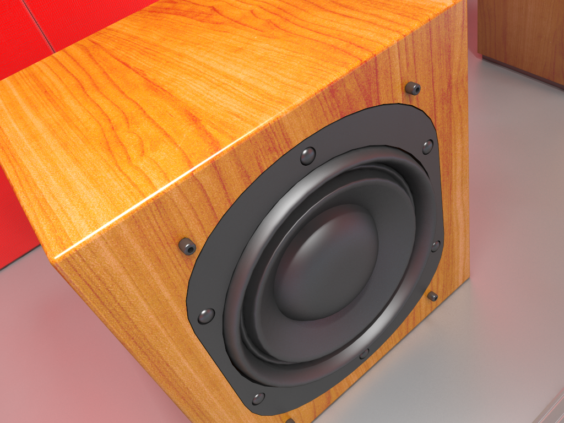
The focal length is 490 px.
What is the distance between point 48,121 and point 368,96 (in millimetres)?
267

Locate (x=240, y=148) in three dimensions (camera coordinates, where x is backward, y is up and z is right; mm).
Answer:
(-318, 41, -27)

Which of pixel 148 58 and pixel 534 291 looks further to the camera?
pixel 534 291

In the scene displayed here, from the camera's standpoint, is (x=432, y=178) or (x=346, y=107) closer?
(x=346, y=107)

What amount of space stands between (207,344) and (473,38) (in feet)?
3.08

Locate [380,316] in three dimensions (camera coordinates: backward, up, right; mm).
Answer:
(-526, -113, 106)

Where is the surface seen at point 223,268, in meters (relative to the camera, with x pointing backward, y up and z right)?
(-0.36, -0.04, -0.04)

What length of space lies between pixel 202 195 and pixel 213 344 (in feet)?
0.44

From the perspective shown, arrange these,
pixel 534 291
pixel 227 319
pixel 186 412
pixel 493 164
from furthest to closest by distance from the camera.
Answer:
pixel 493 164 → pixel 534 291 → pixel 186 412 → pixel 227 319

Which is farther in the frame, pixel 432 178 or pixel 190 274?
pixel 432 178

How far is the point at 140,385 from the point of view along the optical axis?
0.63m

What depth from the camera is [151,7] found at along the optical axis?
22.5 inches

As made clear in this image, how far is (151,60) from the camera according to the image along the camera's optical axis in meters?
0.45

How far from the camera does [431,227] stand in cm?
49

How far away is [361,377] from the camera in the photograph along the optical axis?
0.56 m

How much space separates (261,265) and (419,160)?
0.58 feet

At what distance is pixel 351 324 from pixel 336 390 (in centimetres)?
9

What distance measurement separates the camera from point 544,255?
613 mm

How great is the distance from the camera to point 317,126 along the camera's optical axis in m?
0.35

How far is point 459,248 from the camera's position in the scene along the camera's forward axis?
1.85 feet

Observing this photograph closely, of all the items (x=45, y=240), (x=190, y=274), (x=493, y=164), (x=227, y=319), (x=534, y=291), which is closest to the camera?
(x=45, y=240)

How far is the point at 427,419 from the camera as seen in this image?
20.0 inches

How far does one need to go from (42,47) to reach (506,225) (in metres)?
0.75
